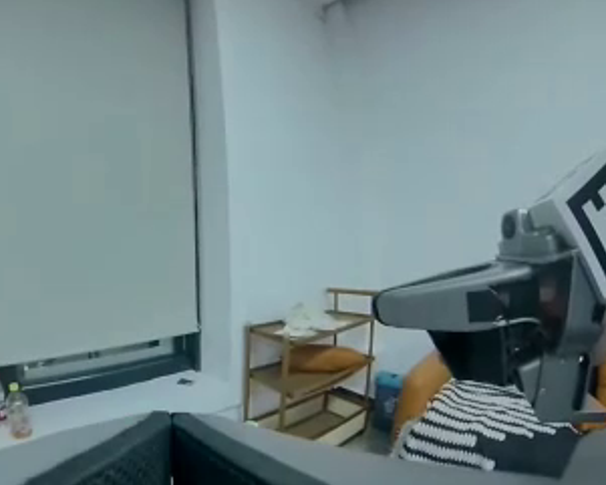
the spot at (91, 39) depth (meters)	0.97
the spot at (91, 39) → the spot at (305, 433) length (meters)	2.18
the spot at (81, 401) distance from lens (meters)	0.93
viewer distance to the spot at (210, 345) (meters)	1.36
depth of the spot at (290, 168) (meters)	1.61
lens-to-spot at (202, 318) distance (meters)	1.40
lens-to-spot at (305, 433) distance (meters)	1.49
